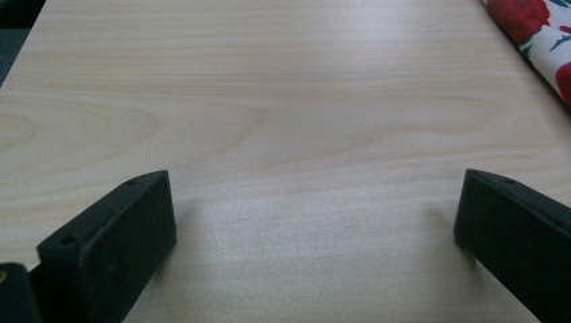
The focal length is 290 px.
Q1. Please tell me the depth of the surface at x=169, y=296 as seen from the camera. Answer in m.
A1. About 0.087 m.

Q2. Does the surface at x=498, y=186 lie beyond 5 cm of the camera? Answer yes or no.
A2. Yes.

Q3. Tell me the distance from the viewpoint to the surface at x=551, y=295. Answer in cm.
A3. About 6.0 cm.

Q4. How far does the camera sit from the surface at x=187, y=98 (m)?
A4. About 0.123 m.

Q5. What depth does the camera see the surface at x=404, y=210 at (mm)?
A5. About 100 mm.

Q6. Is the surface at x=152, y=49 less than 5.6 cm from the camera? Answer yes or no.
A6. No.

